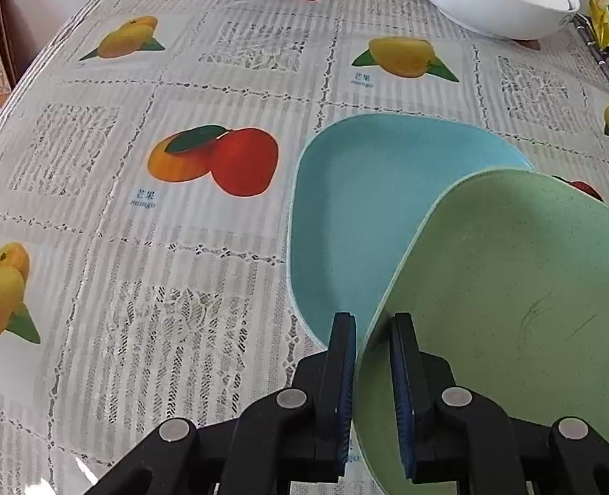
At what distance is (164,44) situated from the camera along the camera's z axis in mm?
279

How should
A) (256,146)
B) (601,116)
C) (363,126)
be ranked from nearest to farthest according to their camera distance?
1. (363,126)
2. (256,146)
3. (601,116)

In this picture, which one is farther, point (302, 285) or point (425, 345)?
point (302, 285)

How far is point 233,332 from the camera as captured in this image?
0.182 meters

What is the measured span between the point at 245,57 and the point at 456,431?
0.938 feet

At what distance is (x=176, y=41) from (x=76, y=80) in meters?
0.095

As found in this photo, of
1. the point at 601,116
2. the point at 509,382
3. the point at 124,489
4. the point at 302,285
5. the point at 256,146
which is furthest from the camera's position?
the point at 601,116

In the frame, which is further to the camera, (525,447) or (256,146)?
(256,146)

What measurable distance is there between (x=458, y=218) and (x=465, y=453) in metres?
0.101

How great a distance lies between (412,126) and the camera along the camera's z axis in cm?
20.2

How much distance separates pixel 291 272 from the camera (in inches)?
6.36

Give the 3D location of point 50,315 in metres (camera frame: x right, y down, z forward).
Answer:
(-0.147, 0.039, 0.179)

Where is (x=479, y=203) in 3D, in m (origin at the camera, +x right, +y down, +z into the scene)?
(0.071, -0.018, 0.143)

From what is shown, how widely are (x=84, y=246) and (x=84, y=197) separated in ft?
0.114

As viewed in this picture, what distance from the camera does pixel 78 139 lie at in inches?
9.15

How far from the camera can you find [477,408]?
0.228 feet

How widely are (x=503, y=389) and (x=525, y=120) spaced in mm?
231

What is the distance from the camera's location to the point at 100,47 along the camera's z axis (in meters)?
0.279

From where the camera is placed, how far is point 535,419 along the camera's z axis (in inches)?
4.67

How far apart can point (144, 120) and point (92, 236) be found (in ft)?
0.295

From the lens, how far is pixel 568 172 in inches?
9.29

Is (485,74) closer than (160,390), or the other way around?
(160,390)

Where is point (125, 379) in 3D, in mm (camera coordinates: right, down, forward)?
(-92, 66, 169)
